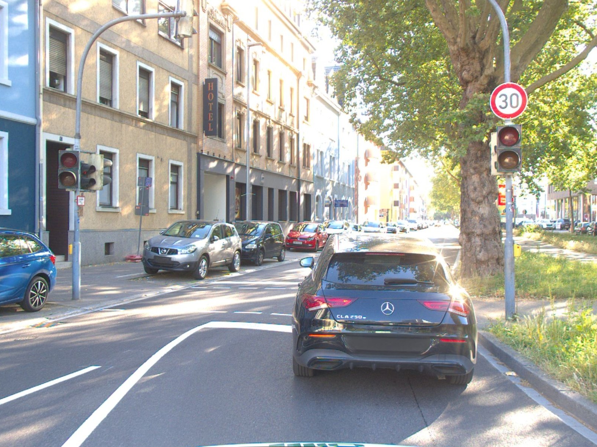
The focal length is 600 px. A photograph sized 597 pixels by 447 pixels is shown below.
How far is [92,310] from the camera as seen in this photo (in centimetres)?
1153

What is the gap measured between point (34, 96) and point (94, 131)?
2974mm

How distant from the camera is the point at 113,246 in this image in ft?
68.5

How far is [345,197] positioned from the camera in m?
61.2

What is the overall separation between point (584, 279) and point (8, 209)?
1459 centimetres

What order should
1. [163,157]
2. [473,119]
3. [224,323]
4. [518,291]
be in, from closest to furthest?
[224,323] < [518,291] < [473,119] < [163,157]

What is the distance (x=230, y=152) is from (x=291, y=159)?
12.4 m

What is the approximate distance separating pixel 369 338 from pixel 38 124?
14.8 meters

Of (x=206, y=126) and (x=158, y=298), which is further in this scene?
(x=206, y=126)

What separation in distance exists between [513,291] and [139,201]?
1417cm

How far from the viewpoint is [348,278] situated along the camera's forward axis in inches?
211

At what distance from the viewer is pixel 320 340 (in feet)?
16.9

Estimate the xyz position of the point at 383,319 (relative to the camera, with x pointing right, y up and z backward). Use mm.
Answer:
(716, -776, -5101)

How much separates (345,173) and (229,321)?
52.3 metres

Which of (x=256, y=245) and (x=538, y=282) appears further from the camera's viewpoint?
(x=256, y=245)

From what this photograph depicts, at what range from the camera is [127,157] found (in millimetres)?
21702

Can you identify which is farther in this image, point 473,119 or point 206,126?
point 206,126

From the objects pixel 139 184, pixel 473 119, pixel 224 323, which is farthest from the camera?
pixel 139 184

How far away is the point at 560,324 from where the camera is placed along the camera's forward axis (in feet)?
21.2

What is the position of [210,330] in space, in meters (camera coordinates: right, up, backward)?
(-1.31, -1.51, -8.92)

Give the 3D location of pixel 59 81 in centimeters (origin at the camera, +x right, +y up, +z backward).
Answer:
(-750, 425, -1875)

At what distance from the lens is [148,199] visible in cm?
2170

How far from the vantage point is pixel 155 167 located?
23670 millimetres
